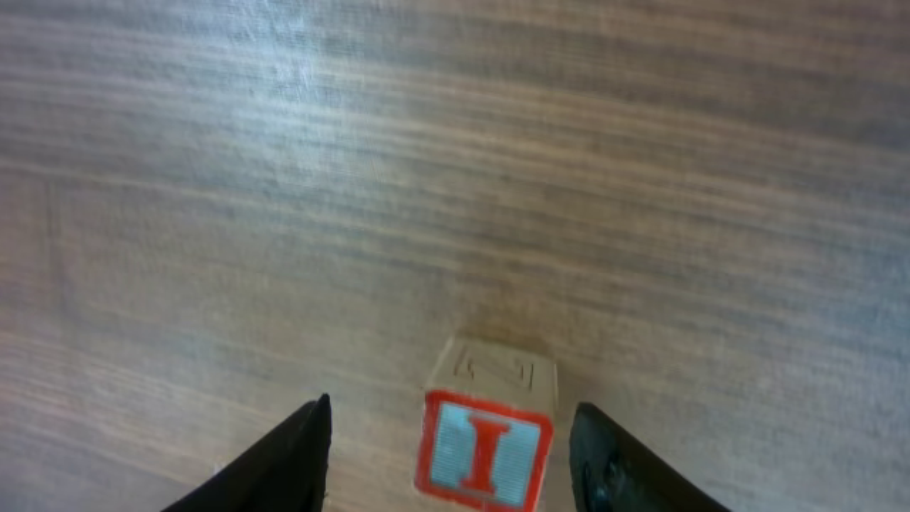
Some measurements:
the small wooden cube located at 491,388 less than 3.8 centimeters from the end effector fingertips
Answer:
yes
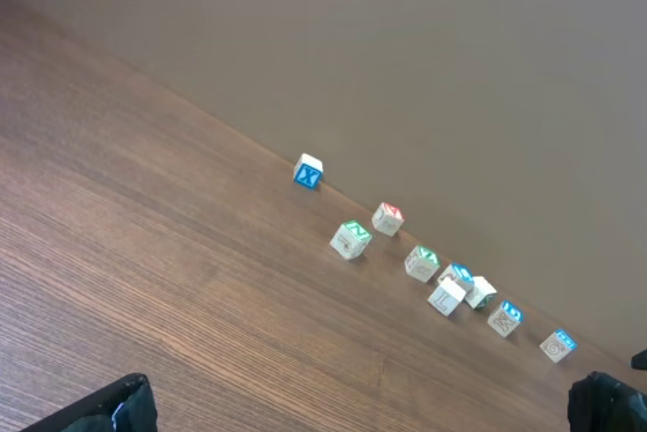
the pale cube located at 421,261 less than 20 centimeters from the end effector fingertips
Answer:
no
